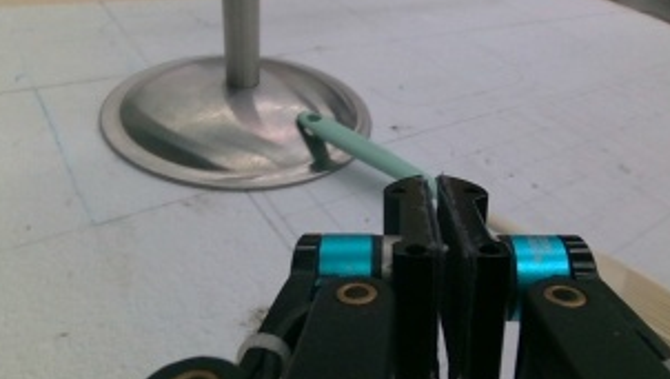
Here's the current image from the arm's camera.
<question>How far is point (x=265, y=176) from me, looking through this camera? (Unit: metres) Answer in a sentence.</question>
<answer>From the viewpoint of this photo, point (x=265, y=176) is 0.243 metres away.</answer>
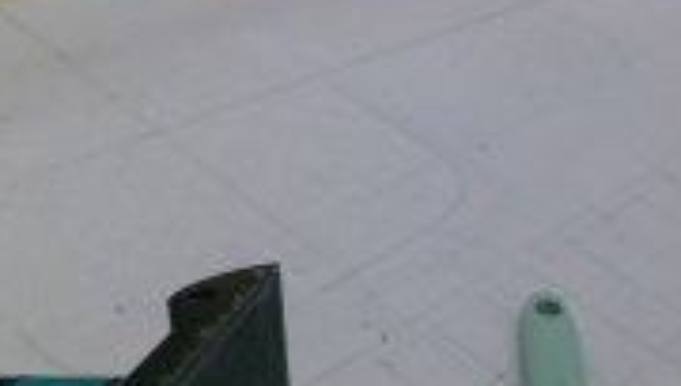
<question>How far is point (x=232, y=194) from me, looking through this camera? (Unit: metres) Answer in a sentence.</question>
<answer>From the viewpoint of this photo, point (x=232, y=194) is 0.276 metres away.</answer>
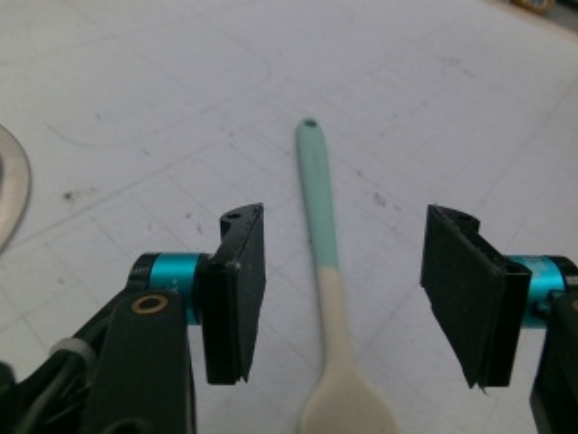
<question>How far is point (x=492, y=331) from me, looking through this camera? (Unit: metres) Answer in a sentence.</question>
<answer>From the viewpoint of this photo, point (x=492, y=331) is 0.071 metres away.</answer>
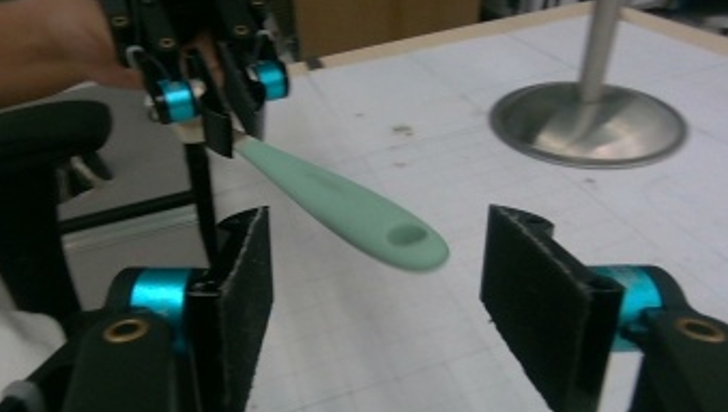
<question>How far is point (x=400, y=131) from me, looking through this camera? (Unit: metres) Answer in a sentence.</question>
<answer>From the viewpoint of this photo, point (x=400, y=131) is 0.419 metres away.</answer>
